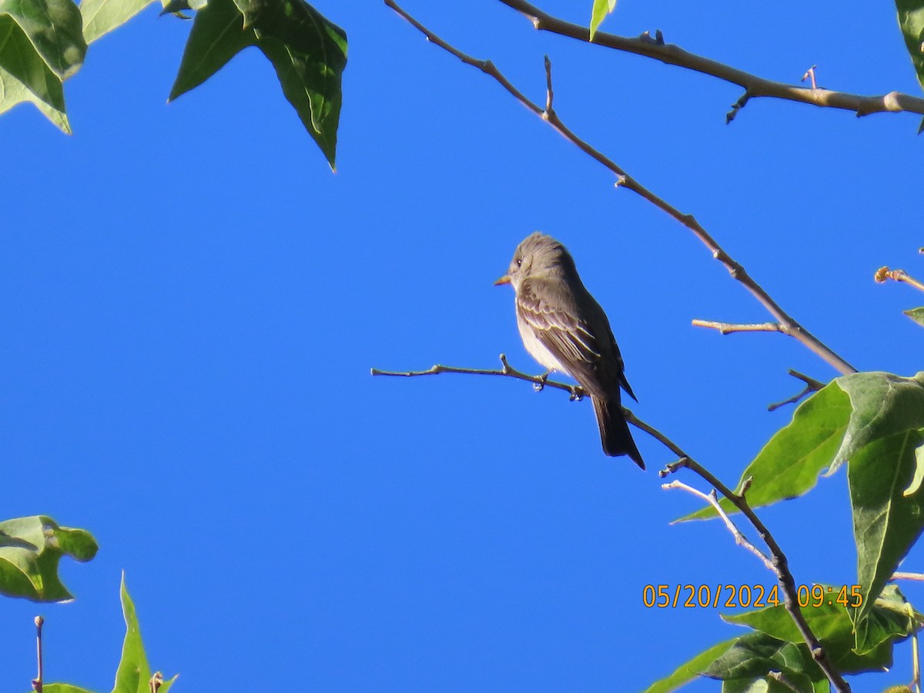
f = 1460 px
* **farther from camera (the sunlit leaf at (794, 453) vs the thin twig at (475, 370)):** the thin twig
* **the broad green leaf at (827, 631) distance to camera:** 0.751 m
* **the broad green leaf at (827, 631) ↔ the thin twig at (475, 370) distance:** 0.262 m
